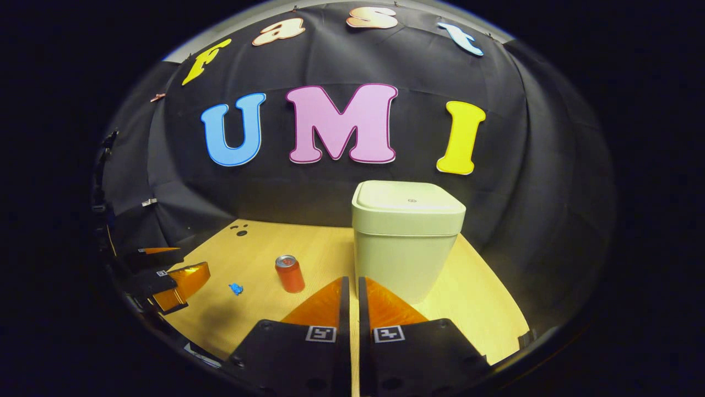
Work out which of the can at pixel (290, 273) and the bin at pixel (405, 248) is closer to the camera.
The bin is closer to the camera.
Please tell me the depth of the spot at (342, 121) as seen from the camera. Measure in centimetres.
It's roughly 49.1 cm from the lens.
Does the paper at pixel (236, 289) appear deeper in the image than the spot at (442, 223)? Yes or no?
yes
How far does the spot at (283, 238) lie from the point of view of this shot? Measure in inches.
26.0 in or so.
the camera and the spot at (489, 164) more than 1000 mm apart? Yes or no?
no
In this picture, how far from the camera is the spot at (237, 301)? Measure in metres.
Estimated at 0.333 m.
